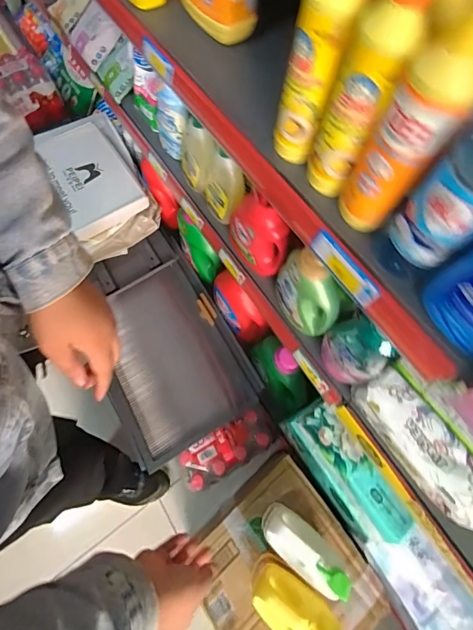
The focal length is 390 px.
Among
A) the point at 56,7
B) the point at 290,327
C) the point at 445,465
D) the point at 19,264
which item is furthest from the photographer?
the point at 56,7

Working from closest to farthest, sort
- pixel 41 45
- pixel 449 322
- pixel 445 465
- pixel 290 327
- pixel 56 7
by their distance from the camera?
pixel 449 322 → pixel 445 465 → pixel 290 327 → pixel 56 7 → pixel 41 45

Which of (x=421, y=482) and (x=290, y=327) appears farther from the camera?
(x=290, y=327)

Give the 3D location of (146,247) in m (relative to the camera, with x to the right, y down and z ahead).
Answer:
(-0.269, -0.214, 1.108)

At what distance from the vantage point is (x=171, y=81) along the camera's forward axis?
1.686 feet

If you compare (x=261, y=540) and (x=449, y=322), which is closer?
(x=449, y=322)

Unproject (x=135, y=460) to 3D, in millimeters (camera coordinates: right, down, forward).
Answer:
(-299, 386, 1236)

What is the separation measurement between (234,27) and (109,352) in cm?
46.6

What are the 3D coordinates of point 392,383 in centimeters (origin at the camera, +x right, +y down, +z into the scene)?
(24.4, 9.2, 67.3)

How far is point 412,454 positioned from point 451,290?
382 millimetres

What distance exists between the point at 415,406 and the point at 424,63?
0.545 meters

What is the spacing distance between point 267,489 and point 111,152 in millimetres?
992

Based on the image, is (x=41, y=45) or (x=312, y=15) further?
(x=41, y=45)

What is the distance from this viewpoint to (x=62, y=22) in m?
0.983

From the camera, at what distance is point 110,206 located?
1051 millimetres

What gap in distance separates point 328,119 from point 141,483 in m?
1.130

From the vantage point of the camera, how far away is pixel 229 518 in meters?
1.001

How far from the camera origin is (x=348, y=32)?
0.886 ft

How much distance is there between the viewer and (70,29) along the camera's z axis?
3.210 feet

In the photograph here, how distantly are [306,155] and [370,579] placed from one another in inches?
35.70

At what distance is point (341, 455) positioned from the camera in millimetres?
828

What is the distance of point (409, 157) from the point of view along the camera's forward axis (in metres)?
0.305

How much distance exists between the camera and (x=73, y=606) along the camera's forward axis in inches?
15.09
